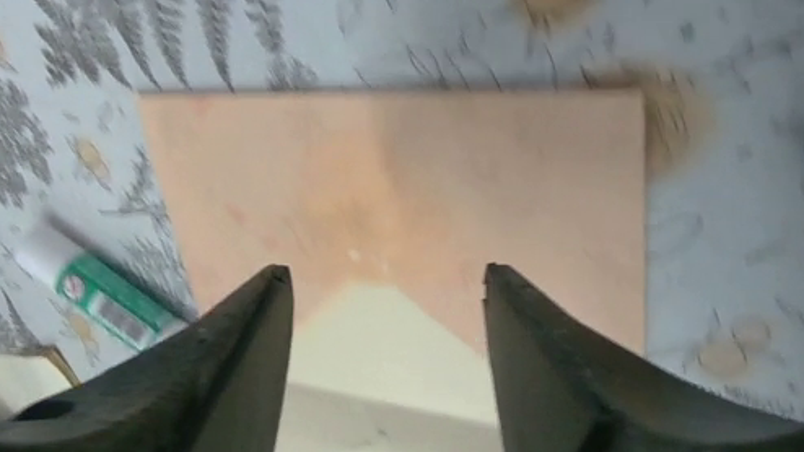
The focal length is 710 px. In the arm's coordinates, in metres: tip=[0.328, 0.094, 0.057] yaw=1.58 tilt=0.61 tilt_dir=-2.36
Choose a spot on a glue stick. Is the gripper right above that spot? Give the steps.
Glue stick: pixel (56, 259)
Spot straight below the gripper: (476, 182)
Offset right in the picture: about -0.173 m
Offset up in the picture: about -0.065 m
Picture right, in the arm's axes = (cos(yaw), sin(yaw)) = (cos(1.58), sin(1.58)) = (-0.009, 1.000)
Picture up, in the arm's axes = (-sin(yaw), cos(yaw)) = (-1.000, -0.009)
Move = offset right * picture right + offset up * picture up = -0.173 * (-0.009, 1.000) + (-0.065) * (-1.000, -0.009) = (0.067, -0.172) m
Target = tip + move = (0.328, 0.094) + (0.067, -0.172) = (0.395, -0.078) m
Length of the move = sqrt(0.067^2 + (-0.172)^2) = 0.185 m
Lined up (within 0.02 m)? 0.185 >= 0.02, so no
